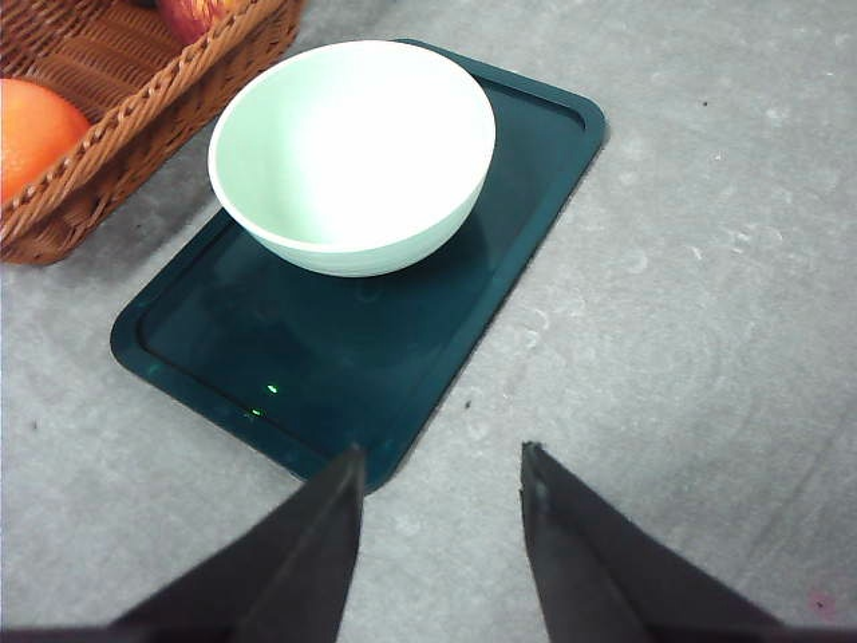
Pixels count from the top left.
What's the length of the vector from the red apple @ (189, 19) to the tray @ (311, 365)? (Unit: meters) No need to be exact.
0.23 meters
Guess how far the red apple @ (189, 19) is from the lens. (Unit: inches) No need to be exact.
14 inches
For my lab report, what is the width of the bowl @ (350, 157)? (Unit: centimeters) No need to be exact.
13 centimeters
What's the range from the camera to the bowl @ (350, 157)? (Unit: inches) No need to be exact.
13 inches
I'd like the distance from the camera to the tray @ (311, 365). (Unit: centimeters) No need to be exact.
29 centimeters
